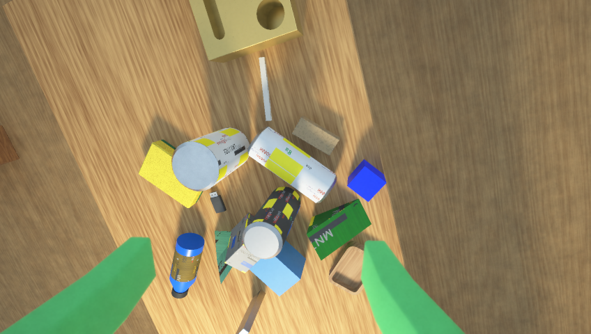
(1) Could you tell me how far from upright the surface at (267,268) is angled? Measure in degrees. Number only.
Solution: 90
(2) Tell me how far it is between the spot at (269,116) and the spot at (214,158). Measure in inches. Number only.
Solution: 5
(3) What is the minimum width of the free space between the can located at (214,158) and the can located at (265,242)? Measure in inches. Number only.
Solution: 3
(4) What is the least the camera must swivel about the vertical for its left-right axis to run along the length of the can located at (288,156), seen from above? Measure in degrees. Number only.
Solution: 34
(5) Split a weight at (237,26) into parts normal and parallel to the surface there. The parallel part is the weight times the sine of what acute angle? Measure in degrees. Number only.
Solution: 0
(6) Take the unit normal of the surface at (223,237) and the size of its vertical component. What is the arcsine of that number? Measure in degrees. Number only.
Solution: 0
